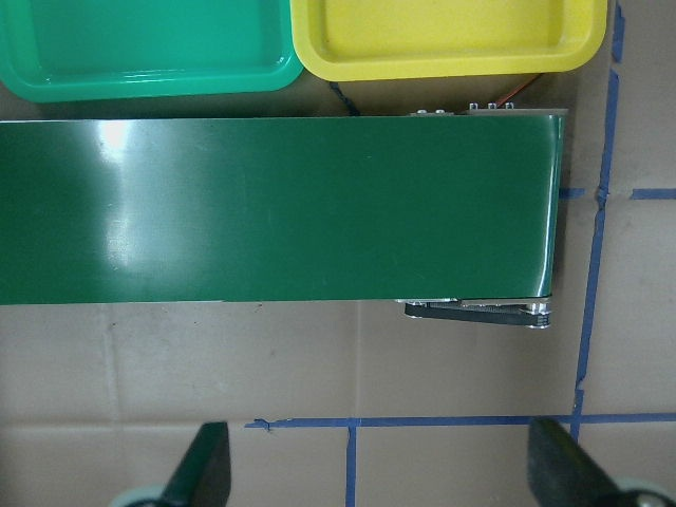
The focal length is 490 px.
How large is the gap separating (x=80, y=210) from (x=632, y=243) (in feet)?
1.638

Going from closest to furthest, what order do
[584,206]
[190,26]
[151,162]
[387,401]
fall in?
1. [151,162]
2. [190,26]
3. [584,206]
4. [387,401]

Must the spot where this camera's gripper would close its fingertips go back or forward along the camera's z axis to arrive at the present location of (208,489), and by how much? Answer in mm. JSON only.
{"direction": "back", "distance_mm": 38}

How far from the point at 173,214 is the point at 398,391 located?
0.285 metres

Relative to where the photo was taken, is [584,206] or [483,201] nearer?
[483,201]

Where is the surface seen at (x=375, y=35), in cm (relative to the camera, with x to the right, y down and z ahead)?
(2.7, -18.9, 42.8)

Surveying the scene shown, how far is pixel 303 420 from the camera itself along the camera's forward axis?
0.511 m

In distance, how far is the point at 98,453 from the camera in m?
0.515

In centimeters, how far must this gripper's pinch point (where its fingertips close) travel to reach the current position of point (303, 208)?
25.3

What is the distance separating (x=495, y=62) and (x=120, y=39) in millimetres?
323

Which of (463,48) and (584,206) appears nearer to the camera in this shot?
(463,48)

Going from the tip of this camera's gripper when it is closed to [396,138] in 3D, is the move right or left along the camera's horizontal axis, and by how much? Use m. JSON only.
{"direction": "right", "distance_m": 0.030}

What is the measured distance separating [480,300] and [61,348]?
0.409m

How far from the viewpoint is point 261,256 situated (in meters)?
0.398

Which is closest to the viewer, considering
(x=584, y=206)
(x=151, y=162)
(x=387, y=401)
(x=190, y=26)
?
(x=151, y=162)

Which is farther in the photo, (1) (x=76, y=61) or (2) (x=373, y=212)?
(1) (x=76, y=61)

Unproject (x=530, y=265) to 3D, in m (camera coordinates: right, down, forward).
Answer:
(0.154, 0.013, 0.404)

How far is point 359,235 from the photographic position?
0.397 meters

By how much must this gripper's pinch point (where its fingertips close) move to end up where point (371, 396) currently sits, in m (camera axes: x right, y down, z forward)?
(0.017, 0.092, 0.347)

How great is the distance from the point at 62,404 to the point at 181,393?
12.3 centimetres

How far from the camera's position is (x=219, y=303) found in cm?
48.1

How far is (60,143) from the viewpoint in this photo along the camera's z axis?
0.374m

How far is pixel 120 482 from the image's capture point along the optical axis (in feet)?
1.718

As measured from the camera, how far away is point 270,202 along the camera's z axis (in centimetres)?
38.9

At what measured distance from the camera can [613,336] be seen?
1.634 ft

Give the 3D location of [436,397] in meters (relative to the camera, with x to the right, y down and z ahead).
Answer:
(0.096, 0.154, 0.509)

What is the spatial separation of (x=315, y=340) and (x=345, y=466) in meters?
0.148
